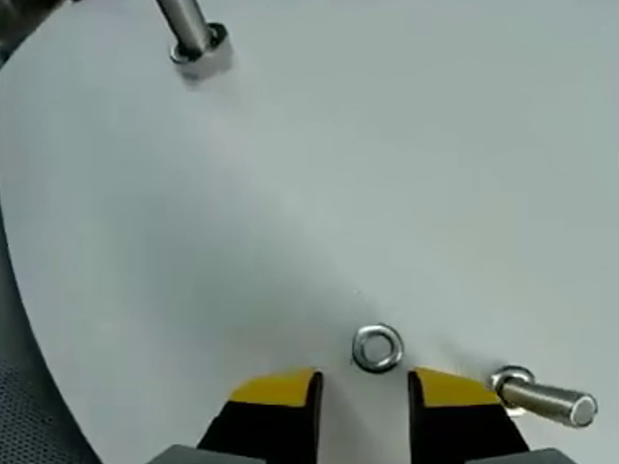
1. What depth would a depth sensor at the camera report for the flat metal washer (cm)? No need to be exact. Just the number.
13
2. How far does the taller threaded stud located at (183, 13) lie from the point of view of this shot (cm)? No need to be exact. Just the number.
14
3. What is the direct line distance between the white table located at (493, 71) and the short stud located at (544, 402) (cm)? No need to be exact. Just the number.
17
4. What gripper opening do I need for the flat metal washer (cm)? No need to be exact. Just the number.
2
